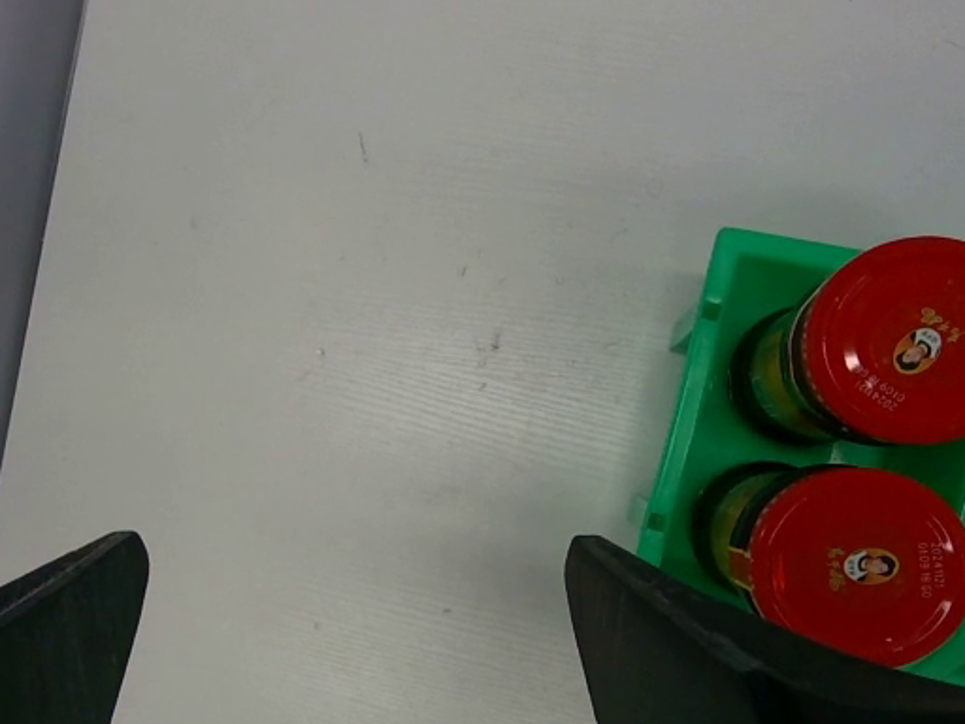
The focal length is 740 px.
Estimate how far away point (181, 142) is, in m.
0.44
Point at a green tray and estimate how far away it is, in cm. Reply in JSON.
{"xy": [760, 274], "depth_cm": 29.8}
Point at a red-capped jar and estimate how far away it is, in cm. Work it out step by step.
Pixel: (883, 359)
Edges: (862, 253), (862, 442)
Size in the image = 442 - 253 = 189 px
Physical size ≈ 6.0 cm
Depth = focal length * physical size / size in the image = 740 * 6.0 / 189 = 23.5 cm
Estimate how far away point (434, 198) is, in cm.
40.2
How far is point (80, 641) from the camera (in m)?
0.12
